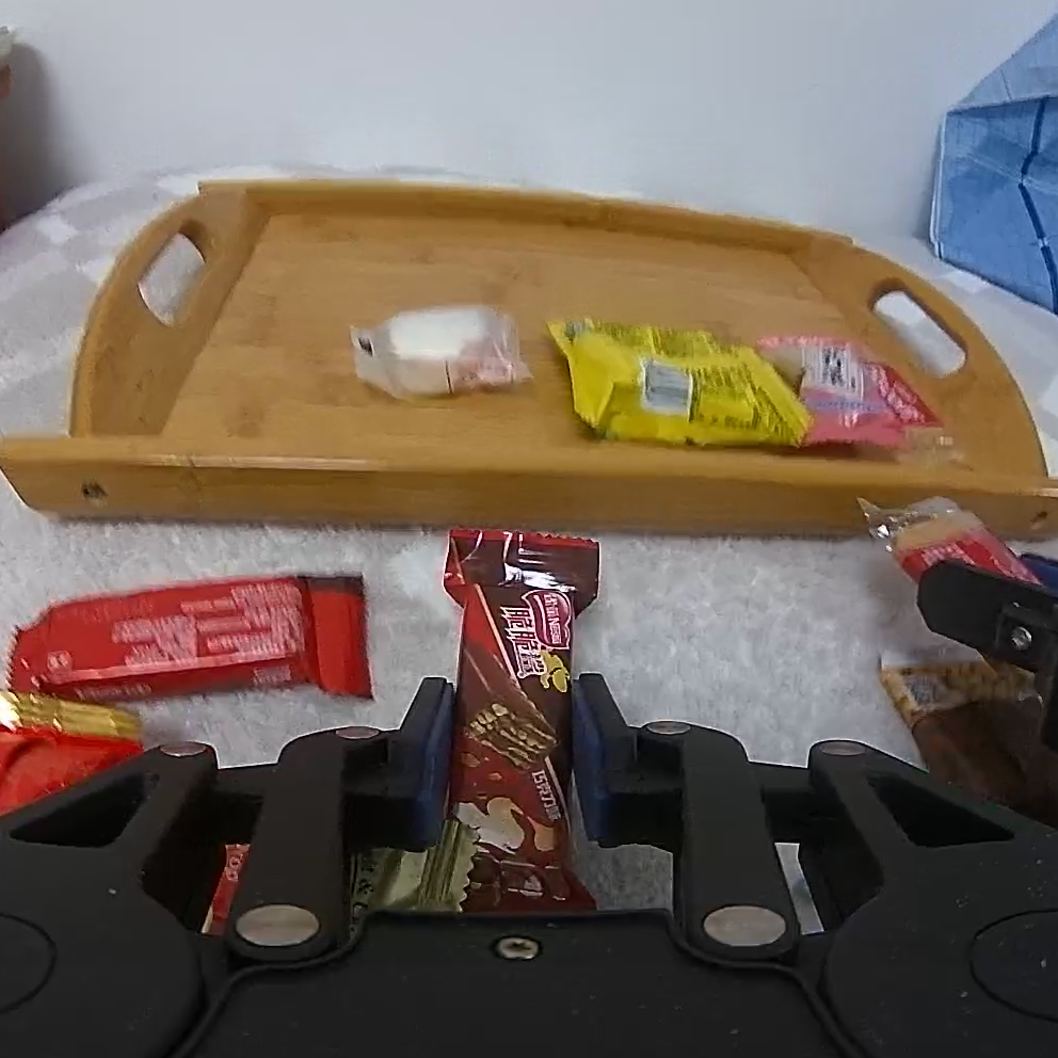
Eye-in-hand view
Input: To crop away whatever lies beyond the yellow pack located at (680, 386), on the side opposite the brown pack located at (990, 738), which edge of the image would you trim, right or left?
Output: left
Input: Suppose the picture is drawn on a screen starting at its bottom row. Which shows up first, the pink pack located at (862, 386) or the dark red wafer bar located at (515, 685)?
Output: the dark red wafer bar
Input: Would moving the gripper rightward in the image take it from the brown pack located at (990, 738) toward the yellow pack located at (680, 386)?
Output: no
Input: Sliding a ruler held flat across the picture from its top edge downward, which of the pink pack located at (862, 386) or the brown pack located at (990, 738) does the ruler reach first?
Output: the pink pack
